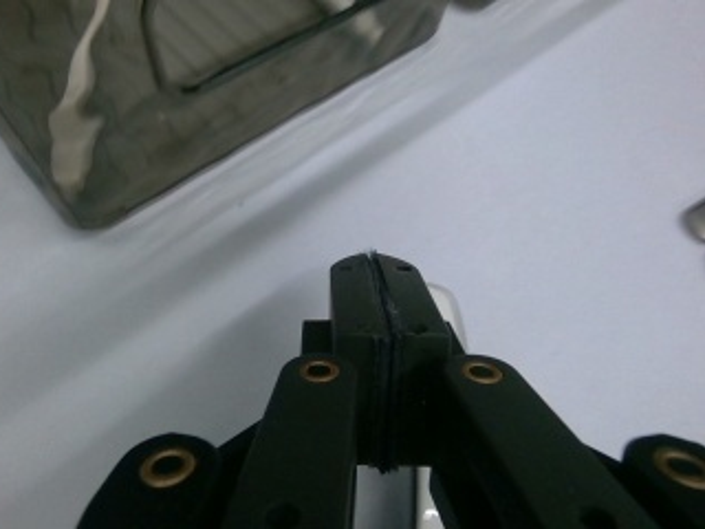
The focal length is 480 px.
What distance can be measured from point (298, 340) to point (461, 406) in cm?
6.8

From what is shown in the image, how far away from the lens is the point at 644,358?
0.14 m

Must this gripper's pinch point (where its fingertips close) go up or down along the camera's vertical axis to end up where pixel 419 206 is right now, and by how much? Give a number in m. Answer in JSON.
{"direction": "up", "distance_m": 0.026}

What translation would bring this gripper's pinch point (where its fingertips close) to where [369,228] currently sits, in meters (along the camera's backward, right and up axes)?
(-0.031, 0.001, 0.018)

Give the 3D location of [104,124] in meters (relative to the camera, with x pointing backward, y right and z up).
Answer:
(-0.103, -0.055, 0.031)

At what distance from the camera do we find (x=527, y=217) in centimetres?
15.4

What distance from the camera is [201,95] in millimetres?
118

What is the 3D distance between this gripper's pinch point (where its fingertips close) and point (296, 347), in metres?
0.03

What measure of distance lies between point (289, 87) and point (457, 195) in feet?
0.20

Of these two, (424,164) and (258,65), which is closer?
(258,65)

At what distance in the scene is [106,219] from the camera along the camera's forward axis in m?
0.13

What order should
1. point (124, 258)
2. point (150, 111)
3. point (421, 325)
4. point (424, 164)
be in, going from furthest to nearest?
point (424, 164)
point (124, 258)
point (150, 111)
point (421, 325)

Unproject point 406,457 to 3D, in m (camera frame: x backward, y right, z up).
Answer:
(-0.079, 0.009, -0.032)

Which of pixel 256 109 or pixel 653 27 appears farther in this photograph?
pixel 653 27

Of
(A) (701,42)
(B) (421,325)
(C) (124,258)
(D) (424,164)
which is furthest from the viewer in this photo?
(A) (701,42)

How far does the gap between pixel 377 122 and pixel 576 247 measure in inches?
2.97

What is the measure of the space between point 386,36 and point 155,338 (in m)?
0.12

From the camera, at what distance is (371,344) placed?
77 millimetres

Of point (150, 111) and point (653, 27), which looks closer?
point (150, 111)

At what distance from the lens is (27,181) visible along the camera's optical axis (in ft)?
0.44

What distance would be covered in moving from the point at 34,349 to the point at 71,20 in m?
0.08

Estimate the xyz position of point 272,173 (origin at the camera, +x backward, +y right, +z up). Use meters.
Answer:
(-0.149, -0.025, 0.029)

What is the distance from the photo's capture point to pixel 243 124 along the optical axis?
139mm

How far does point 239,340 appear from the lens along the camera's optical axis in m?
0.12

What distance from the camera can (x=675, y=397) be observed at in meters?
0.13

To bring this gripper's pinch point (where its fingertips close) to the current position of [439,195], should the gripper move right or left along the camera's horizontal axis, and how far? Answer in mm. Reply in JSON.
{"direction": "right", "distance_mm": 24}
